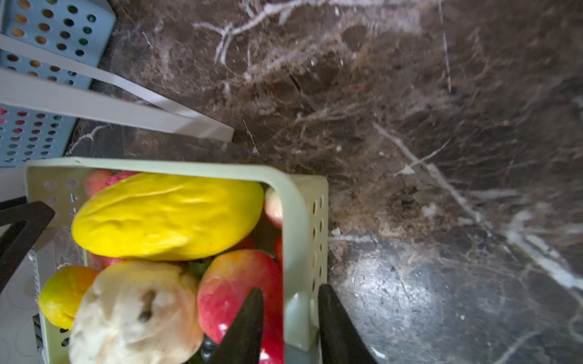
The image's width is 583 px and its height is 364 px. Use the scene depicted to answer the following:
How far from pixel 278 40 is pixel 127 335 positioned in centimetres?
19.5

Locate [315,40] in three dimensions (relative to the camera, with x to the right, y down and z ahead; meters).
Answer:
(0.017, -0.096, 0.149)

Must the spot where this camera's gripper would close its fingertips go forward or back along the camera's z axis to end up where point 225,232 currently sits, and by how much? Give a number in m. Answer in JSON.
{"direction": "forward", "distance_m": 0.021}

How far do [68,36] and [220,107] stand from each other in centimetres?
21.2

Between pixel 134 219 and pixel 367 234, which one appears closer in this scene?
pixel 134 219

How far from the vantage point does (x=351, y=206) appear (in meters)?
0.147

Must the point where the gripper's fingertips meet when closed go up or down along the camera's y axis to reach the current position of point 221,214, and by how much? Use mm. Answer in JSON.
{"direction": "up", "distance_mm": 33}

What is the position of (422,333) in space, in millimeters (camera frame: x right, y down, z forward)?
(86, 94, 134)

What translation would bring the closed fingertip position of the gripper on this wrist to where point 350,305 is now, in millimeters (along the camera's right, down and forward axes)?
(45, 38, 59)

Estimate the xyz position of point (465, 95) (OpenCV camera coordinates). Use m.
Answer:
(0.099, -0.045, 0.115)

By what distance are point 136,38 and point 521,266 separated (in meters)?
0.386

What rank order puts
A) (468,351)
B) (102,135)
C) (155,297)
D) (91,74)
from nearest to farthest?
(155,297)
(468,351)
(91,74)
(102,135)

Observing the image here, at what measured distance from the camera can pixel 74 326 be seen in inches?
4.13

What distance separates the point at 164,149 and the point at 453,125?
26.4 cm

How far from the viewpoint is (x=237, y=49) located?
0.586 ft

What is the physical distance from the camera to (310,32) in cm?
15.0

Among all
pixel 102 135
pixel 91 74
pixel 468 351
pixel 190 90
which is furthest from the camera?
pixel 102 135

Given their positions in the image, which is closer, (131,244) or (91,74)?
(131,244)

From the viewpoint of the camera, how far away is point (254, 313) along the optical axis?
7.5 cm

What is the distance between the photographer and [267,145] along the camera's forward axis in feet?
0.568

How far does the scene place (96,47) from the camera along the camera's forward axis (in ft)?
0.837

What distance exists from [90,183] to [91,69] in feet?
0.414

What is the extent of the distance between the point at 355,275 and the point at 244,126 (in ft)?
0.477

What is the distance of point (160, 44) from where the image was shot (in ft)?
0.725

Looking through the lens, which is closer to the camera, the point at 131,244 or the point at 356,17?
the point at 131,244

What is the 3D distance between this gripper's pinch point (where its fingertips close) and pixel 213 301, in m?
0.042

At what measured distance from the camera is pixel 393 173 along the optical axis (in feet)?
0.440
